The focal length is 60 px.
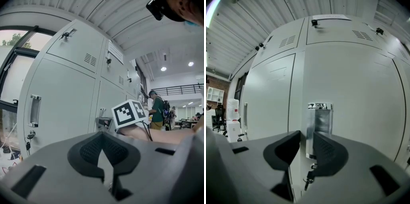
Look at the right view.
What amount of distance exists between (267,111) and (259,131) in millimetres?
79

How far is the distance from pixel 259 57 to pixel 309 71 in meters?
0.31

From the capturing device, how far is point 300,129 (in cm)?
11.2

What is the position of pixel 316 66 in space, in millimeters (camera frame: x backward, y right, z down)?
(-122, 19, -78)

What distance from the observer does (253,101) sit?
0.17 metres

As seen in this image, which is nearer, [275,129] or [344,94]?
[344,94]

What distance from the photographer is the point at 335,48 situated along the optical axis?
4.57 inches

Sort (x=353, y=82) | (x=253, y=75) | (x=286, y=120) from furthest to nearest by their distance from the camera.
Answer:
(x=253, y=75) > (x=286, y=120) > (x=353, y=82)

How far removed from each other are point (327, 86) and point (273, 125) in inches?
5.94

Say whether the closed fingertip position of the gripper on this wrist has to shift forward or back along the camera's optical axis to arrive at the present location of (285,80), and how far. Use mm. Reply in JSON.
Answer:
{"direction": "forward", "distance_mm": 32}

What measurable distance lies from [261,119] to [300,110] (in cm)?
13.0

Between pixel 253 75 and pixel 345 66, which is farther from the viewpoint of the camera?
pixel 253 75

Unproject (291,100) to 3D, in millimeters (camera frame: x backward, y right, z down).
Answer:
(-126, -34, -3)

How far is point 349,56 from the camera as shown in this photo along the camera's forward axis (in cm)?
10.5

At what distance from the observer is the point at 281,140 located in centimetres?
5.8

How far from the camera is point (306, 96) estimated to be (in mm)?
118

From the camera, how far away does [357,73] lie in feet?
0.32

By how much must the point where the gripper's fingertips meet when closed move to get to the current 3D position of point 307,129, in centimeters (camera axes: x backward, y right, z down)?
(0.0, 0.8, -0.2)

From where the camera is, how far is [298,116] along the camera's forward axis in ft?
0.38

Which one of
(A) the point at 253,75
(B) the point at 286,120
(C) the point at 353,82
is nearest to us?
(C) the point at 353,82

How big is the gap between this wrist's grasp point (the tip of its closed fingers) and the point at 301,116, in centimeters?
2.7

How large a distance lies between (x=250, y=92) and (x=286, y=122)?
0.20 m

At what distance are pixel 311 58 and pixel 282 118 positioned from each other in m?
0.16

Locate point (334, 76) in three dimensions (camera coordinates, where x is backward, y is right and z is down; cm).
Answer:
(-10.8, 5.3, -5.0)

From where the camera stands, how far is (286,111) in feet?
0.41

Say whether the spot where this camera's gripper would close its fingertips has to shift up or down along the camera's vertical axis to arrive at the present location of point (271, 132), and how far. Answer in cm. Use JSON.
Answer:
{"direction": "down", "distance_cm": 2.5}
